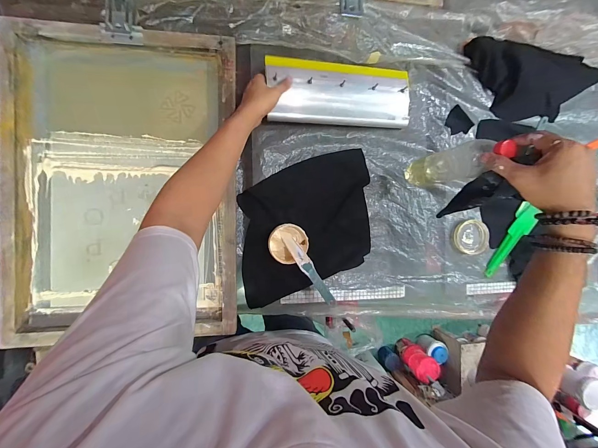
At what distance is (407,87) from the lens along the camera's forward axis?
645mm

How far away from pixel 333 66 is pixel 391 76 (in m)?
0.154

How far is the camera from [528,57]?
2.261ft

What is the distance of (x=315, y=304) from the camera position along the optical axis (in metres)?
0.666

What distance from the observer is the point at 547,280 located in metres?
0.351

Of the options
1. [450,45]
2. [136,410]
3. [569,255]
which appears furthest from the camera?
[450,45]

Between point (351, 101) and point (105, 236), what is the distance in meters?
0.650

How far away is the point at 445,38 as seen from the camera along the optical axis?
65.9 cm

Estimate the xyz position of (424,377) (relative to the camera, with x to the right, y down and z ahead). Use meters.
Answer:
(0.646, 0.787, 1.354)

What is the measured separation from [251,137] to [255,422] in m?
0.555

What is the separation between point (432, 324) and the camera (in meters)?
1.658

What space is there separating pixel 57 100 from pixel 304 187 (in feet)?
1.892

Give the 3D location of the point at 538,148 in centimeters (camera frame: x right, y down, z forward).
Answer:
(33.3, -10.5, 36.6)

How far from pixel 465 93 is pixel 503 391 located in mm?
700

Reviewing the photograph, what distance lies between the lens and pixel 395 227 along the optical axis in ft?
2.249

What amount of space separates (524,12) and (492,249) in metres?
0.598

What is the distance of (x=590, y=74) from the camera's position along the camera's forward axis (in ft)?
2.472

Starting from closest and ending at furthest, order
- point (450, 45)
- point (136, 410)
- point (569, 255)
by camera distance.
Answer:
point (136, 410) → point (569, 255) → point (450, 45)

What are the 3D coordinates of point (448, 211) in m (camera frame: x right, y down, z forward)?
(0.298, -0.025, 0.525)

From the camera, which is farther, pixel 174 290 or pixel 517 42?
pixel 517 42

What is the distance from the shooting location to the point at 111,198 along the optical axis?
0.591 metres

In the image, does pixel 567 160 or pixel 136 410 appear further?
pixel 567 160

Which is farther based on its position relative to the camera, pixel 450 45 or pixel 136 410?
pixel 450 45
